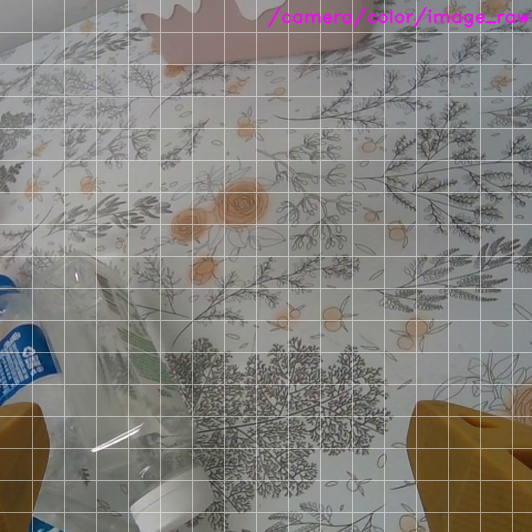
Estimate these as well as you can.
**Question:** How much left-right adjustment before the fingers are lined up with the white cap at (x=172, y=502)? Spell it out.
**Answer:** one inch left

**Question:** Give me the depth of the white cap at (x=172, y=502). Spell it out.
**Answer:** eight inches

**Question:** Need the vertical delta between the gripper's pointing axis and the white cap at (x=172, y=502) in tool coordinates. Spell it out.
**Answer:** five inches down

